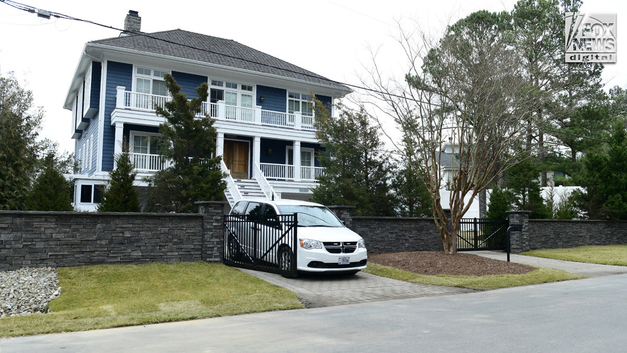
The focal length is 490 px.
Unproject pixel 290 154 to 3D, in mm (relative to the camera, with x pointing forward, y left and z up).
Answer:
(26406, 1261, 1218)

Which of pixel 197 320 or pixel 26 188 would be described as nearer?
pixel 197 320

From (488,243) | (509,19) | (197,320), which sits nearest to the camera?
(197,320)

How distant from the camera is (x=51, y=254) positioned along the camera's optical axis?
10398 millimetres

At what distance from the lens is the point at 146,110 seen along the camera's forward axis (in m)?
20.9

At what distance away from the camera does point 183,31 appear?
89.9ft

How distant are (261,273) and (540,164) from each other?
70.3 feet

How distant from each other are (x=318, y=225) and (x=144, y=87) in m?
14.2

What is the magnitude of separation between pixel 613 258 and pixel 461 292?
9192mm

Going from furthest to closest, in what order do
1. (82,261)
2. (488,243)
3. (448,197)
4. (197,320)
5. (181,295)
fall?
(448,197), (488,243), (82,261), (181,295), (197,320)

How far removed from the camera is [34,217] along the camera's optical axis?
10297mm

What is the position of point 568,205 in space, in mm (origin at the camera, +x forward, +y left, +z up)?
(22000, -11530, -1322)

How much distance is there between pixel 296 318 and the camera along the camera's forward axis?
7.10 m

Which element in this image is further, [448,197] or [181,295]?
[448,197]

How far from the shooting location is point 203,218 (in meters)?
12.1

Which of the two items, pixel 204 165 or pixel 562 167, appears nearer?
pixel 204 165

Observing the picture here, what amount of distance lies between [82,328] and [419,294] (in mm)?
5908

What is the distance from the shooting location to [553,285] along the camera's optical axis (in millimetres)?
10648

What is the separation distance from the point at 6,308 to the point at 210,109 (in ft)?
52.7

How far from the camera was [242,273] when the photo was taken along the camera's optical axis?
10969 millimetres

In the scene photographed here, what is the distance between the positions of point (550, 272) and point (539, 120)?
5703mm

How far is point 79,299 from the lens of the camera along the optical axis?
8.02m

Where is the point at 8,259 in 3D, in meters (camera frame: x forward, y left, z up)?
(10.00, 6.26, -1.71)
